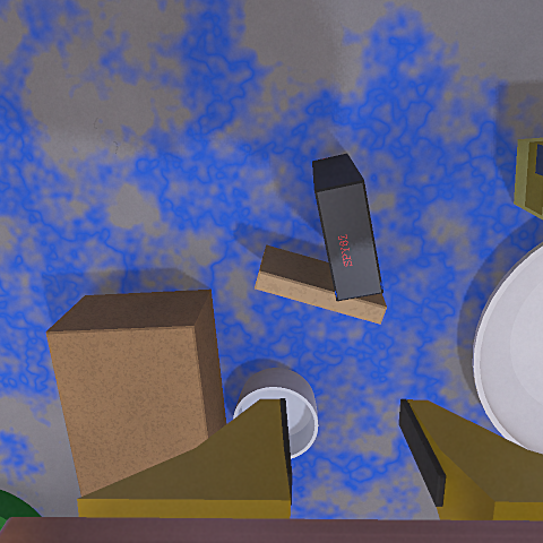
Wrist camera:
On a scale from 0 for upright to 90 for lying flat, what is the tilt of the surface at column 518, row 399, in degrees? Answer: Approx. 69 degrees.
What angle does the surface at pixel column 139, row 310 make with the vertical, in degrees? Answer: Approx. 0 degrees.
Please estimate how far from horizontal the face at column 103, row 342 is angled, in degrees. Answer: Approx. 0 degrees.
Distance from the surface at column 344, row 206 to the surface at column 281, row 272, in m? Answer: Approx. 0.062 metres.
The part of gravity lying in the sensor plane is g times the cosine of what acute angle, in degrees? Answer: Approx. 71 degrees.
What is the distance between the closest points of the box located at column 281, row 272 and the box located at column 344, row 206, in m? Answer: Approx. 0.009 metres.
